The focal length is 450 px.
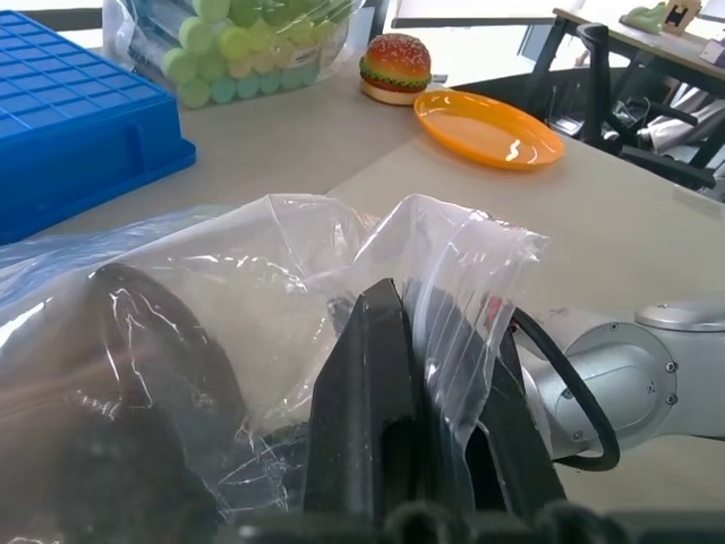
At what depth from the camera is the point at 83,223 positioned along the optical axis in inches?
12.38

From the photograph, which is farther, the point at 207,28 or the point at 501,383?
the point at 207,28

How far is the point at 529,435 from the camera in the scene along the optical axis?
6.0 centimetres

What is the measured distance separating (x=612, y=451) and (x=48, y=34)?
19.65 inches

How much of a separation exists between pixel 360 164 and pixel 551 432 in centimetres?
33.5

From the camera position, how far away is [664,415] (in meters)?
0.189

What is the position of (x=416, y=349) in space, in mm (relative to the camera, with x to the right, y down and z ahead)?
(9, 12, 71)

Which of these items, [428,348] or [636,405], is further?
[636,405]

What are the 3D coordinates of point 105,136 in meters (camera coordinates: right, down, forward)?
(-0.181, -0.097, 0.313)

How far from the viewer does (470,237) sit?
0.084 m

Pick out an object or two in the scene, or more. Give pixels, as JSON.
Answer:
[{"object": "large crinkly clear plastic bag", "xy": [283, 262]}]

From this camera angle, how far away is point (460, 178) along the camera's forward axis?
46.8cm

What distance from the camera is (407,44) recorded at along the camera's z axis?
0.556 metres

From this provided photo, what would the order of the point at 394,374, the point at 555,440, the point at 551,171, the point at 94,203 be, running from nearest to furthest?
the point at 394,374
the point at 555,440
the point at 94,203
the point at 551,171

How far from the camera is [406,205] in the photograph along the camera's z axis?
4.62 inches

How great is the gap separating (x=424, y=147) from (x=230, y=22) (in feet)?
0.773

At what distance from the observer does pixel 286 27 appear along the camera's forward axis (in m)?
0.465

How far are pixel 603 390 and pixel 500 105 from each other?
486 millimetres
